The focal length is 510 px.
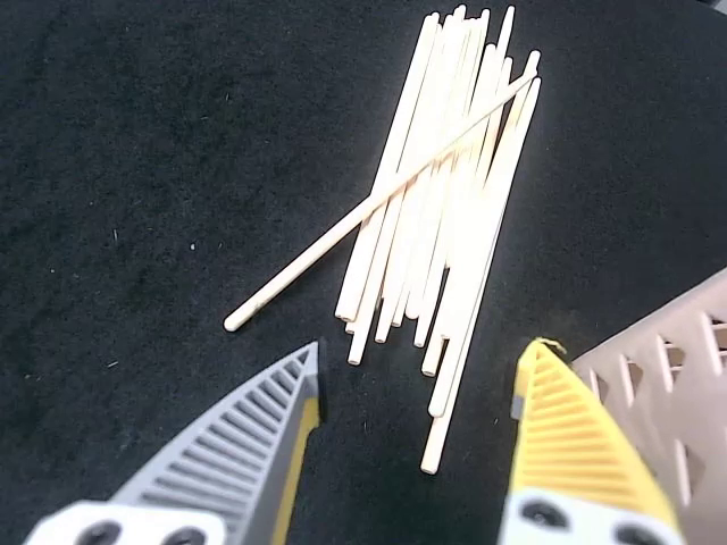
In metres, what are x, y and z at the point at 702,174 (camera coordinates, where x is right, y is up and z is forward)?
(0.186, 0.054, 0.281)

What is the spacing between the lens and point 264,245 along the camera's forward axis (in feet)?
0.70

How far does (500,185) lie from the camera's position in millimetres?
238

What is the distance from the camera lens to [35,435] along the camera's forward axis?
0.17 meters

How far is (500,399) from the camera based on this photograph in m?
0.20

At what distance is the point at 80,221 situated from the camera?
0.671 ft

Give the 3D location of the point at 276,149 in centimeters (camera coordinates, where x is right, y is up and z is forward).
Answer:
(-4.0, 5.7, 23.9)

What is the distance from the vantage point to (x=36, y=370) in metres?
0.18

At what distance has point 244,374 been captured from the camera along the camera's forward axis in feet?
0.61

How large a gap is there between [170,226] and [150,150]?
41 mm

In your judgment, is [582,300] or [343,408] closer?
[343,408]

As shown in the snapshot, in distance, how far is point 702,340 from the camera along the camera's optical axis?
0.398 feet

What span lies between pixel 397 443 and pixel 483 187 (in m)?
0.12

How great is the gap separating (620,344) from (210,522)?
130 millimetres

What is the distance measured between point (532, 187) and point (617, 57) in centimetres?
13.5

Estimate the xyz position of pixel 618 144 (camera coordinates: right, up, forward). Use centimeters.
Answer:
(13.9, 7.0, 28.1)

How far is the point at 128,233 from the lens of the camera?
0.676ft

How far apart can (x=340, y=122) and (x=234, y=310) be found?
112 millimetres

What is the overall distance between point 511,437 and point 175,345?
0.425 feet

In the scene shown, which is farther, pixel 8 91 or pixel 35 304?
pixel 8 91

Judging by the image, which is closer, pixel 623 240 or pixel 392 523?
pixel 392 523
